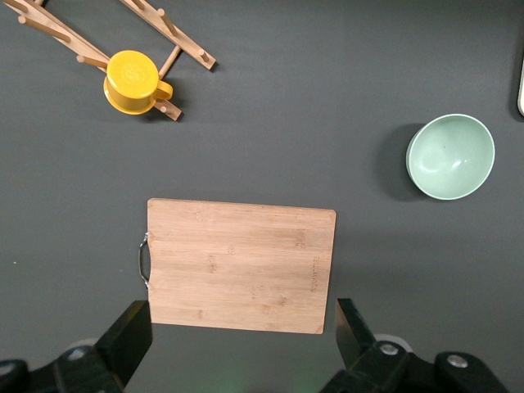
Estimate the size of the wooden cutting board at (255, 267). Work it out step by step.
Actual size: about 32.7 cm
Opposite edges: (150, 260), (329, 272)
Size in the image = sqrt((329 - 150)^2 + (272 - 260)^2) = 179 px
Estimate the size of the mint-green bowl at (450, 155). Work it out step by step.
Actual size: about 13.0 cm
Opposite edges: (422, 127), (480, 185)
Size in the image = sqrt((480 - 422)^2 + (185 - 127)^2) = 82 px
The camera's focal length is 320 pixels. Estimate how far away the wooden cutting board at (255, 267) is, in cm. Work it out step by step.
Distance from the camera = focal length * actual size / size in the image = 320 * 32.7 / 179 = 58.5 cm
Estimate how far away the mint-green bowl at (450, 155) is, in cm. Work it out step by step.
Distance from the camera = focal length * actual size / size in the image = 320 * 13.0 / 82 = 50.7 cm
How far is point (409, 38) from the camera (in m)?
0.518
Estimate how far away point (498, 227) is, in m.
0.572
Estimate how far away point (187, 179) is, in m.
0.563
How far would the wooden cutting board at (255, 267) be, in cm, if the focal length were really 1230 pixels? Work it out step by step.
Distance from the camera = focal length * actual size / size in the image = 1230 * 32.7 / 179 = 224.7 cm
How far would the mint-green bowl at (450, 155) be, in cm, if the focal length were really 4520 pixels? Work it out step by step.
Distance from the camera = focal length * actual size / size in the image = 4520 * 13.0 / 82 = 716.6 cm
